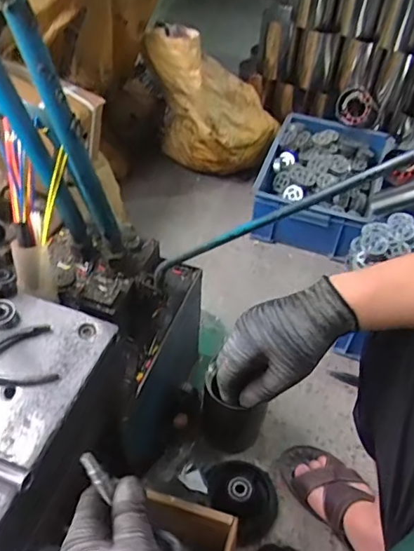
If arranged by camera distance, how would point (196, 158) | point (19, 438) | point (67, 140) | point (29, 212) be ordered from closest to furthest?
point (19, 438) → point (67, 140) → point (29, 212) → point (196, 158)

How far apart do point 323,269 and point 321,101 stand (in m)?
0.67

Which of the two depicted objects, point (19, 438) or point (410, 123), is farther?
point (410, 123)

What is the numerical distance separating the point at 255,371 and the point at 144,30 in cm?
105.3

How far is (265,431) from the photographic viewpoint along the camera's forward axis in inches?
38.84

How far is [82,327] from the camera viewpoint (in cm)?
57.7

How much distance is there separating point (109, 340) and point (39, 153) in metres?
0.24

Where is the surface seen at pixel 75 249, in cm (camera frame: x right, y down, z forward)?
(-19.0, -3.6, 74.9)

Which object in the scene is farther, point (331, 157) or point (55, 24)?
point (331, 157)

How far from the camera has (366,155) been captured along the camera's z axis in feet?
4.75

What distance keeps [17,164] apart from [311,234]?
79.8cm

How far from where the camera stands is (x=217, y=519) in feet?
2.18

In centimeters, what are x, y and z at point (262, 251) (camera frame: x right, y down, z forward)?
(14.5, -6.1, 132.2)

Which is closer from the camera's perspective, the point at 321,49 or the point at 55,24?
the point at 55,24

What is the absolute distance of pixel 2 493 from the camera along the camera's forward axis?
0.44 meters

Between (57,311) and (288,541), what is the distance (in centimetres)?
58.6

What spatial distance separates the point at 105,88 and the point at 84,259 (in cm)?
73.8

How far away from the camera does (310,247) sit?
52.41 inches

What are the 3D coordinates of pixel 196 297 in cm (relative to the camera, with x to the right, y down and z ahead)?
(-2.0, 4.2, 94.2)

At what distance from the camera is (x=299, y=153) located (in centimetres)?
143.6

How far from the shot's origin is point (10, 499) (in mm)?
437

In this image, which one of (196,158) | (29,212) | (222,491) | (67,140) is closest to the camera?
(67,140)

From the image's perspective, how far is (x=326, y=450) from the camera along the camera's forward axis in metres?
0.96
